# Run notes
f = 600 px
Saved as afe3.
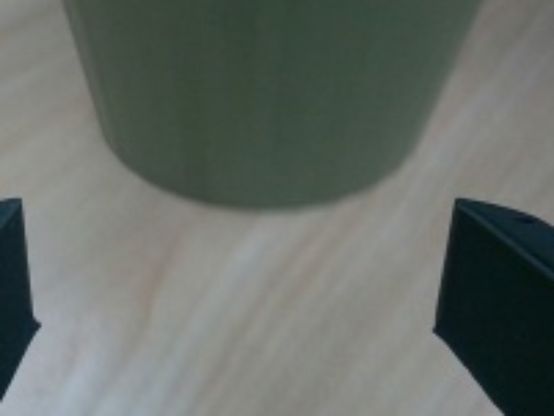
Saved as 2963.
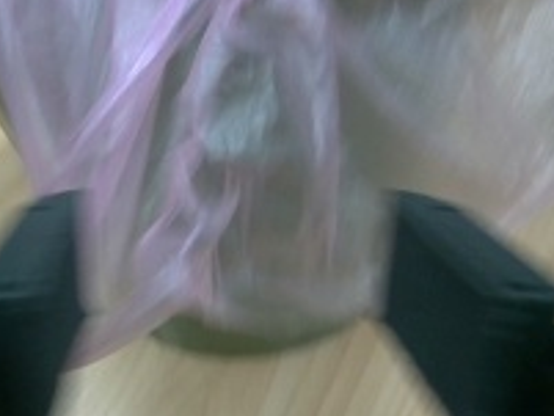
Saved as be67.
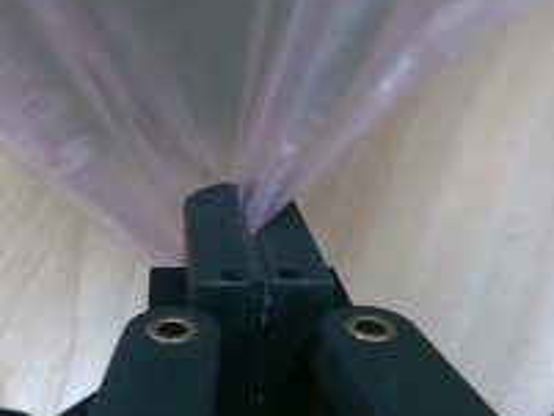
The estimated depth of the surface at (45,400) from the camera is 14.9 cm.
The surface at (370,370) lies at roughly 7.0 cm from the camera.
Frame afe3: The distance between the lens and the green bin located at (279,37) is 19.3 cm.
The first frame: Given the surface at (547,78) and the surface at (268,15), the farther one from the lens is the surface at (547,78).
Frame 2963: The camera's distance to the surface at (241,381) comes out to 25.6 cm.
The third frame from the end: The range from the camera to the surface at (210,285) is 22.7 cm.
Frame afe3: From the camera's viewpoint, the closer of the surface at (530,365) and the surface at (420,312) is the surface at (530,365).
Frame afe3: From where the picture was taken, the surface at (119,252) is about 23.4 cm away.
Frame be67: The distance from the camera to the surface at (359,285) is 15.5 cm.
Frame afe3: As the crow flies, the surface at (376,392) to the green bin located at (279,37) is 12.0 cm.
